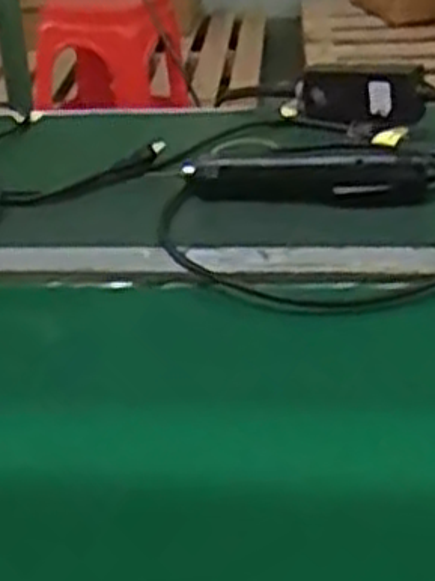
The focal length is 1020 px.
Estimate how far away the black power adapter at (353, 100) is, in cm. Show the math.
Endpoints: (295, 96), (422, 96)
Physical size ≈ 12.1 cm
Apparent size = 422 - 295 = 127 px
Depth = focal length * physical size / apparent size = 1020 * 12.1 / 127 = 97.2 cm
